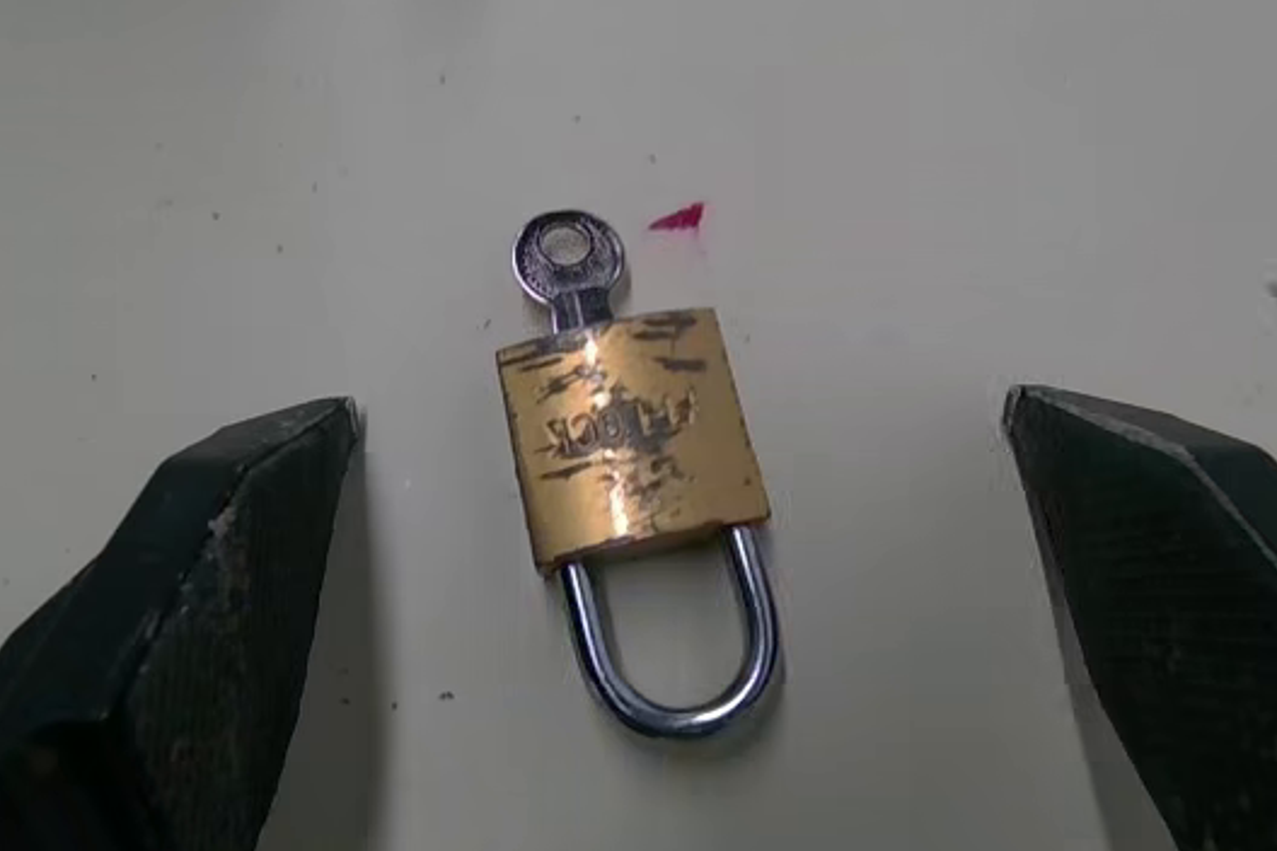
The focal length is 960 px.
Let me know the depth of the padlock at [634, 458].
about 92 mm
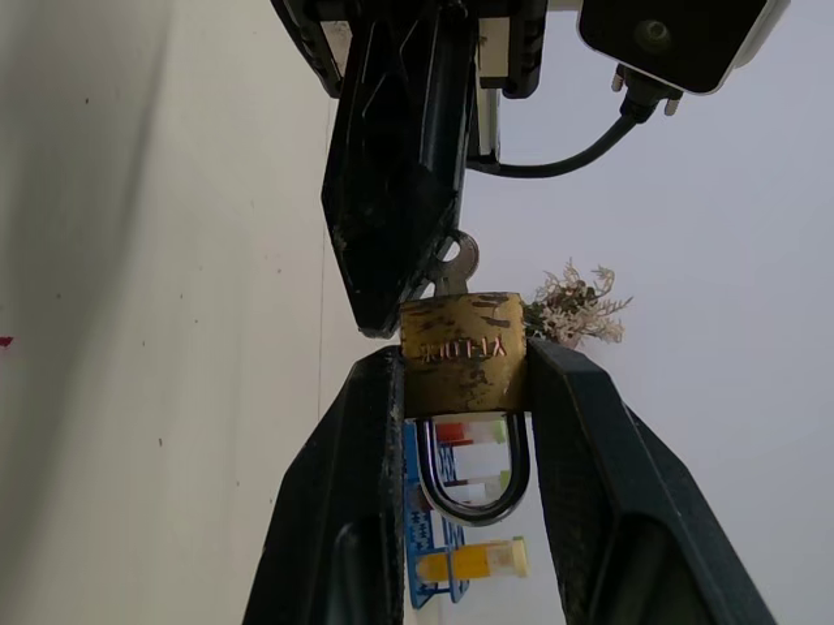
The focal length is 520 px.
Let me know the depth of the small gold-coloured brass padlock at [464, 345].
about 96 mm
